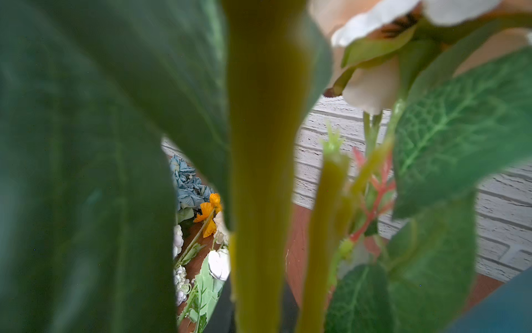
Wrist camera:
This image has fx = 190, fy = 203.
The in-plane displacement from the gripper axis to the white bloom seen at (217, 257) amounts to 0.05 m to the left and 0.15 m down.
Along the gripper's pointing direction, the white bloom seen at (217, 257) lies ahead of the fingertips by 0.12 m.
